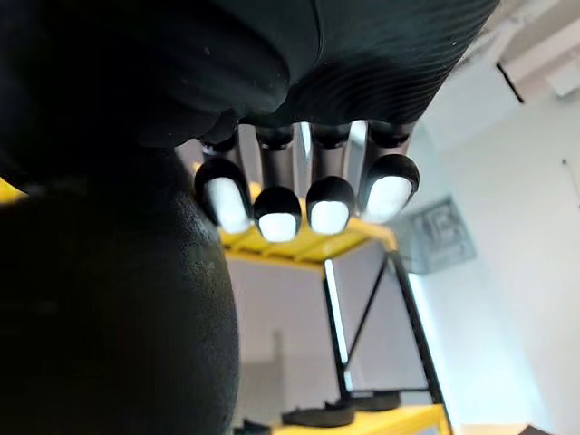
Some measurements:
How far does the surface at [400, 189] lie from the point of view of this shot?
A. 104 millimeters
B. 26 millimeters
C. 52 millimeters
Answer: A
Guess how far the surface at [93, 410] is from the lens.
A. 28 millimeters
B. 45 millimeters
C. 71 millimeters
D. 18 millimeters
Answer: B
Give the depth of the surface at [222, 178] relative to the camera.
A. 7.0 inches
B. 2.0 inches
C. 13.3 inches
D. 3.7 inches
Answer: D
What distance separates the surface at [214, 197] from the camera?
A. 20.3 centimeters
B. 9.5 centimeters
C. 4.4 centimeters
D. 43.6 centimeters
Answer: B
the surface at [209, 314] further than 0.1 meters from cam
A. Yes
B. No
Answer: B
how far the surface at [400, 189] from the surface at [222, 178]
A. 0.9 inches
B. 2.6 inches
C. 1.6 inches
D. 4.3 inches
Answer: B
